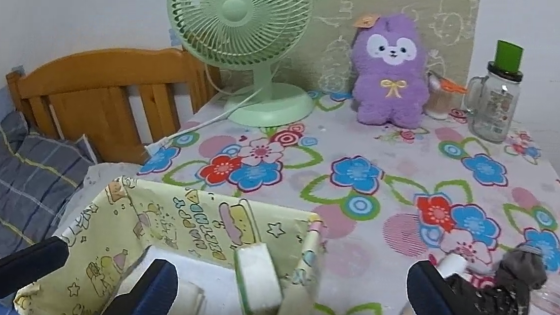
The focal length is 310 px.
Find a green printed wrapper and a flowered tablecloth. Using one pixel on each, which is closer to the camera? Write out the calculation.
Green printed wrapper: at (258, 289), depth ≈ 19.2 cm
Flowered tablecloth: at (393, 187), depth ≈ 39.2 cm
Comparison: 19.2 < 39.2
Answer: green printed wrapper
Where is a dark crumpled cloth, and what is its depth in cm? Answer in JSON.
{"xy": [516, 286], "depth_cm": 21.8}
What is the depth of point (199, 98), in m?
0.680
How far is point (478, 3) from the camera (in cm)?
45.7
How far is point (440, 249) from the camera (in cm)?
30.5
